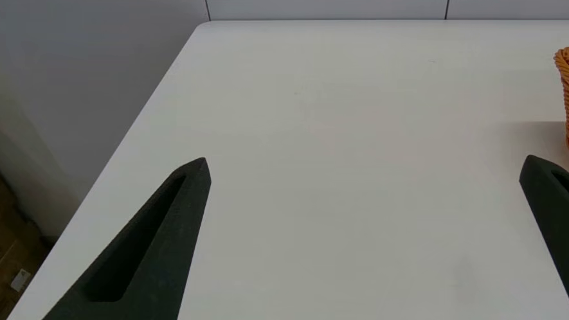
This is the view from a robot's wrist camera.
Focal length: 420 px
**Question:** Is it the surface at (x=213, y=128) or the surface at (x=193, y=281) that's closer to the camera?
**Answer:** The surface at (x=193, y=281).

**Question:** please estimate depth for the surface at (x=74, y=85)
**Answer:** The camera is 857 mm from the surface at (x=74, y=85).

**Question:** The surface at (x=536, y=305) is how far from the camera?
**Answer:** Roughly 275 mm.

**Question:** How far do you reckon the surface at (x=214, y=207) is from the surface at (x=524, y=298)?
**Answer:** About 269 mm apart.

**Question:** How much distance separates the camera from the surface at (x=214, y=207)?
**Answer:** Roughly 387 mm from the viewpoint.

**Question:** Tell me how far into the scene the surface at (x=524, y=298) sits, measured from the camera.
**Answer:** 281 mm from the camera.

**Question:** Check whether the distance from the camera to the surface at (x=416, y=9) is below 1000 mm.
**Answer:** Yes

